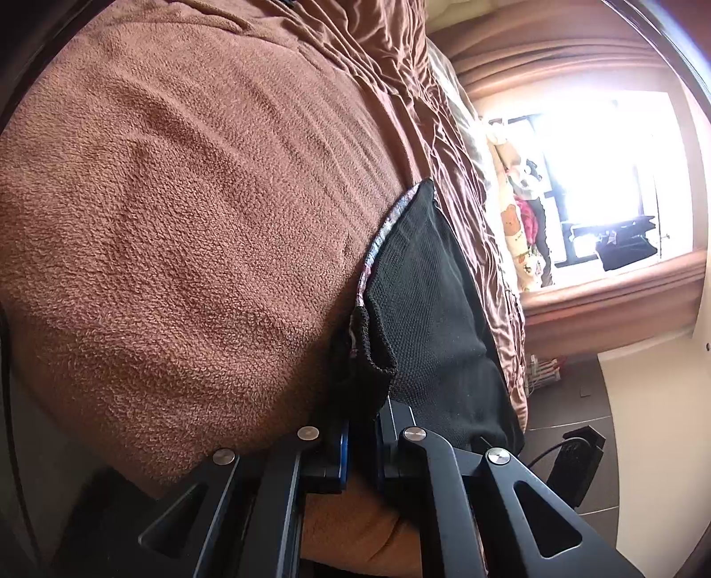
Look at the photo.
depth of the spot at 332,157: 0.16 metres
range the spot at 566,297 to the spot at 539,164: 1.28 metres
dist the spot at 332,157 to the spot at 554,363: 2.18 metres
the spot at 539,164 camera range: 1.79 metres
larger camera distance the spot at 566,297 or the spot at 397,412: The spot at 566,297
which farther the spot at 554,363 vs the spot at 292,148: The spot at 554,363
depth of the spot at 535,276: 1.60 metres
